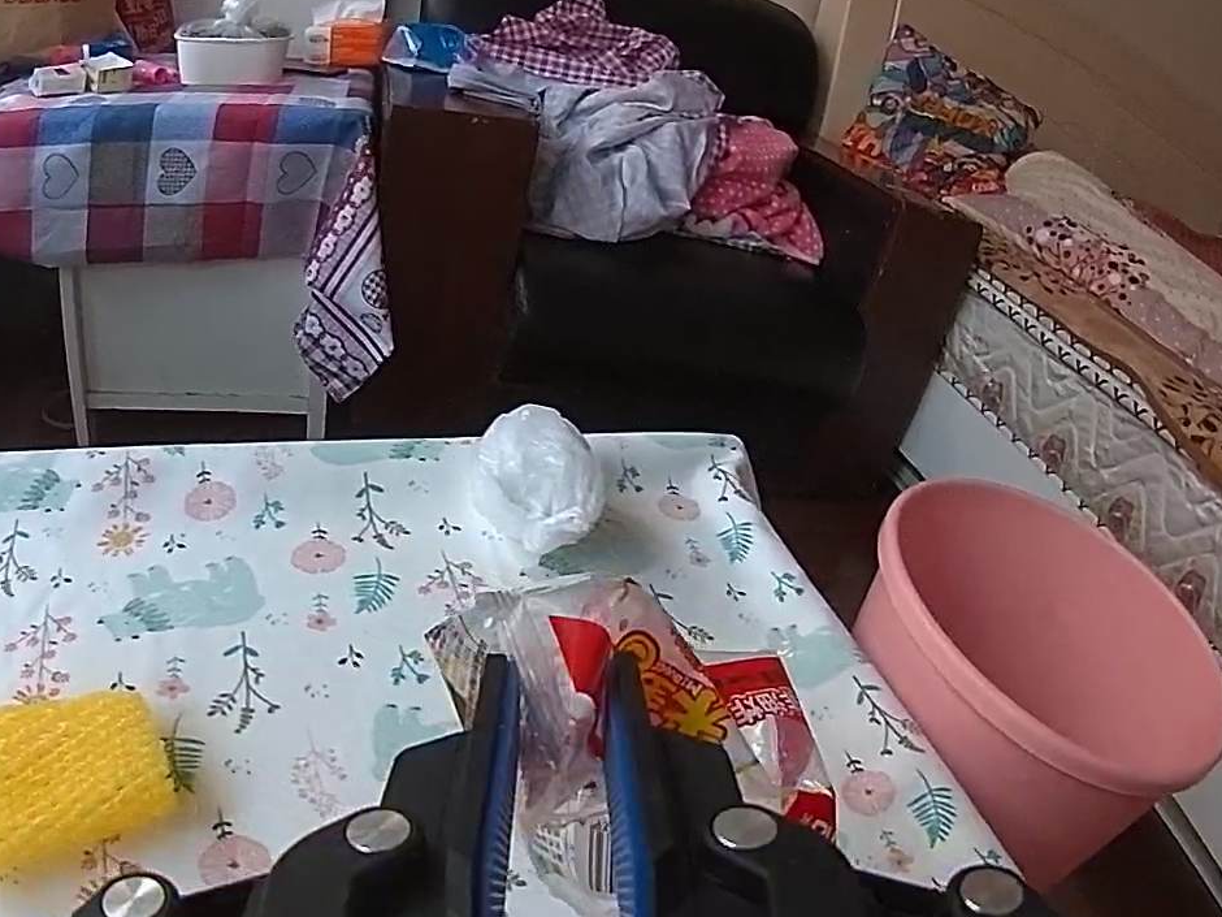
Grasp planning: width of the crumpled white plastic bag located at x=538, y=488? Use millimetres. Close to 59 mm.
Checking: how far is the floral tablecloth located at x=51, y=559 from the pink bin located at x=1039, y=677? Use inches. Close to 22.1 in.
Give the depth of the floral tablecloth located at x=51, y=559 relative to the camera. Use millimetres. Maybe 289 mm.
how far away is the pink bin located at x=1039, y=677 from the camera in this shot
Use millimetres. Roughly 448 mm.
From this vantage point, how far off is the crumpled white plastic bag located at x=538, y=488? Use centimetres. 34.2 cm from the camera.
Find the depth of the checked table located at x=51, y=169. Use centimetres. Its depth is about 76.4 cm.
